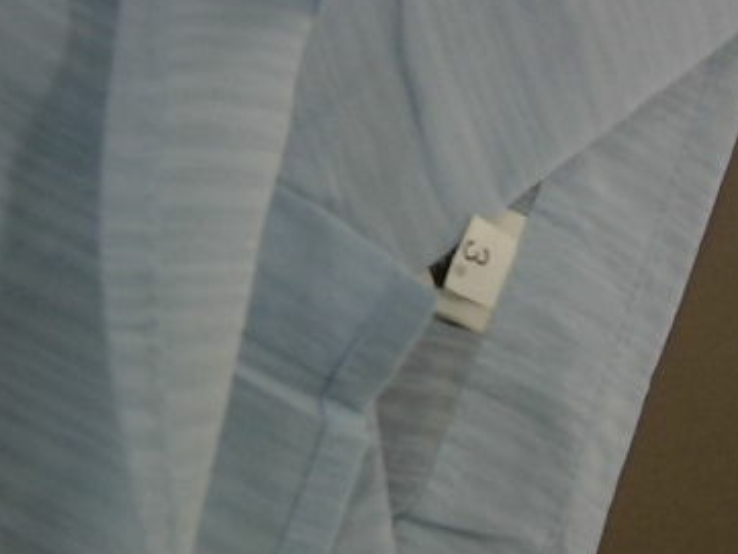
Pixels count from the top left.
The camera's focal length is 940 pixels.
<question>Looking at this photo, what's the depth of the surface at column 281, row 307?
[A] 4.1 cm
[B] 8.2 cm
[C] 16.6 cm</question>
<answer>[C] 16.6 cm</answer>
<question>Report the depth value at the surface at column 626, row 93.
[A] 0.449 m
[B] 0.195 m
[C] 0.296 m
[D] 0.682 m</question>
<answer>[B] 0.195 m</answer>
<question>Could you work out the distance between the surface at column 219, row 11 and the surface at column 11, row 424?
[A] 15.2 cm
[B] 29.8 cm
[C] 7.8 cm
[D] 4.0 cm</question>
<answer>[C] 7.8 cm</answer>
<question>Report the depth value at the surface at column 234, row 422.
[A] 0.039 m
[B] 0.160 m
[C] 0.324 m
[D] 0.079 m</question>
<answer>[B] 0.160 m</answer>
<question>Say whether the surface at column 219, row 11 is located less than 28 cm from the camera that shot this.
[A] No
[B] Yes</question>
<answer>[B] Yes</answer>
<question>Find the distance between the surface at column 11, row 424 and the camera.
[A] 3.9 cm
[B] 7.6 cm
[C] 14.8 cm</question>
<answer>[C] 14.8 cm</answer>
